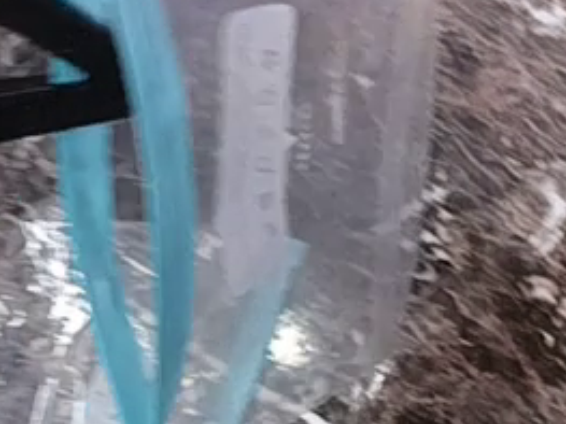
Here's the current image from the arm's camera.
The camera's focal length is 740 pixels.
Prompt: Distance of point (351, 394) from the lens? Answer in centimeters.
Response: 29.7

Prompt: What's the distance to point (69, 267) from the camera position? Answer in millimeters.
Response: 362

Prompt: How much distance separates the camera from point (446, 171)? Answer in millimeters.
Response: 345

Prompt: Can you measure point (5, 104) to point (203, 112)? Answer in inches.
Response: 1.8

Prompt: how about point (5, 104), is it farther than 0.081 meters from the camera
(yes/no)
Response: Yes.

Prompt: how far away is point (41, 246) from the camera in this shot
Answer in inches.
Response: 14.7

